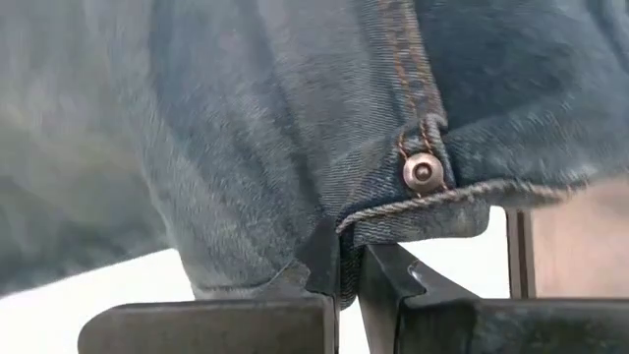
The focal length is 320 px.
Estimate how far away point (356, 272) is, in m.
0.090
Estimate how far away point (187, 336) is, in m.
0.036
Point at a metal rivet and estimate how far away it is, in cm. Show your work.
Pixel: (423, 172)
Opposite edges: (403, 173), (442, 173)
Size in the image = 442 - 403 = 39 px
Physical size: about 1.1 cm
Depth = focal length * physical size / size in the image = 320 * 1.1 / 39 = 9.0 cm
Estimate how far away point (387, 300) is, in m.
0.065
